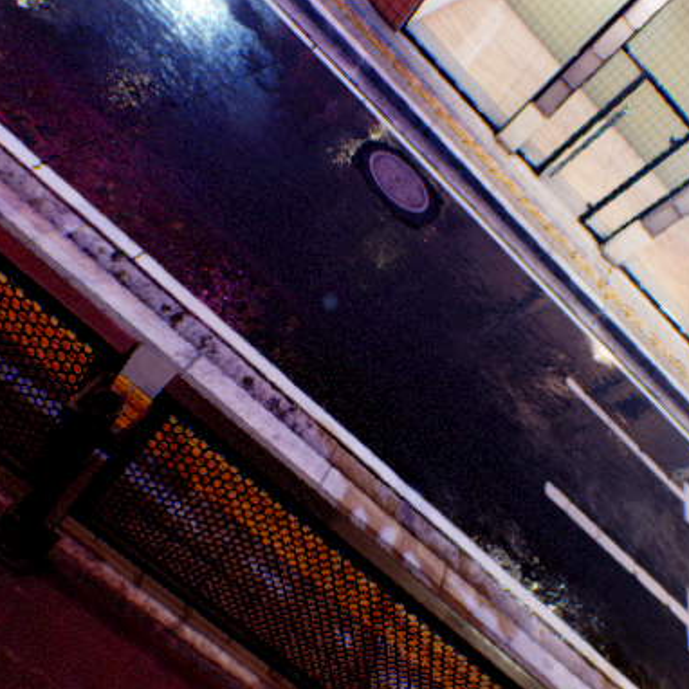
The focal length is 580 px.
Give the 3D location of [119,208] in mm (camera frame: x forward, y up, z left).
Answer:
(5155, 1150, 1917)

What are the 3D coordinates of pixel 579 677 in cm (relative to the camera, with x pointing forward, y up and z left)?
(536, -328, -232)

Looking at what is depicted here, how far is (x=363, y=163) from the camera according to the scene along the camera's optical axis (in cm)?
791

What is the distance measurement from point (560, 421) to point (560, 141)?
7.87 m

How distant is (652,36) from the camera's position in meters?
14.9

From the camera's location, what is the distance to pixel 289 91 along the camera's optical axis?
7740mm

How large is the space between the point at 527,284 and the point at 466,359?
8.71 ft

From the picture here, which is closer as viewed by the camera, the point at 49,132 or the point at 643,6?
the point at 49,132

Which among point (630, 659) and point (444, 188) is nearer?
point (630, 659)

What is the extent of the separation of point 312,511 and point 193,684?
4.32ft

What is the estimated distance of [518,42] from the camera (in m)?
14.8

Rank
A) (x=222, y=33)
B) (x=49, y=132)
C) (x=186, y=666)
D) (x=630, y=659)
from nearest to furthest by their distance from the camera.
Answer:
(x=186, y=666), (x=49, y=132), (x=630, y=659), (x=222, y=33)

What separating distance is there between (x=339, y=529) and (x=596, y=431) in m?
7.19

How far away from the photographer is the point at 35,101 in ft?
17.2

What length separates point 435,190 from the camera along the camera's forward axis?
873 cm

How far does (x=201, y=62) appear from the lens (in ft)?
22.8

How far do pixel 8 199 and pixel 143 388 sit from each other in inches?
66.3

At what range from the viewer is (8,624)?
2.18 metres

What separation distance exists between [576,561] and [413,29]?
947 centimetres

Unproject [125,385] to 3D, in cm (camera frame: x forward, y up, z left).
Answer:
(408, -30, 152)

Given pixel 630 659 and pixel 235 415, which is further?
pixel 630 659

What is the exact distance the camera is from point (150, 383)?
165 inches

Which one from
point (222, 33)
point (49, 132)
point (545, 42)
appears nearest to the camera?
point (49, 132)
